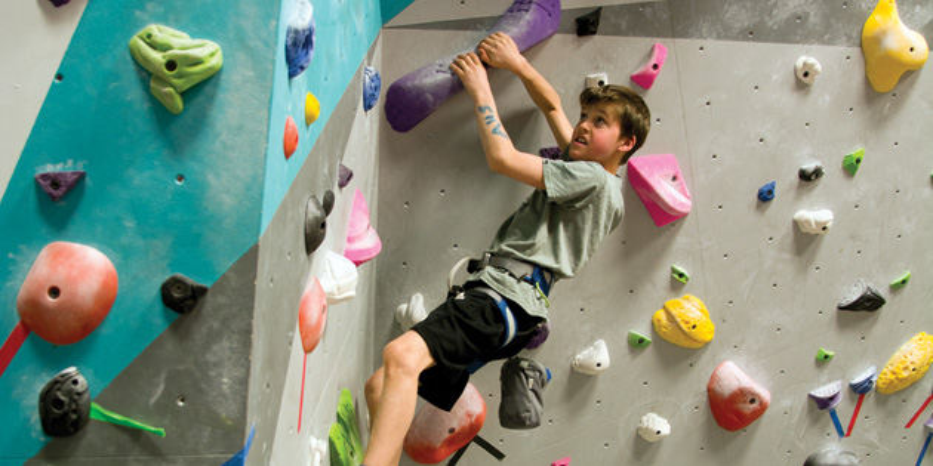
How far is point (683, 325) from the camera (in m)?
2.857
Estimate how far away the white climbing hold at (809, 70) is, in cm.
274.0
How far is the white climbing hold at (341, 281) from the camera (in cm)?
194.6
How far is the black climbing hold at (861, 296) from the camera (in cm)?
298.6
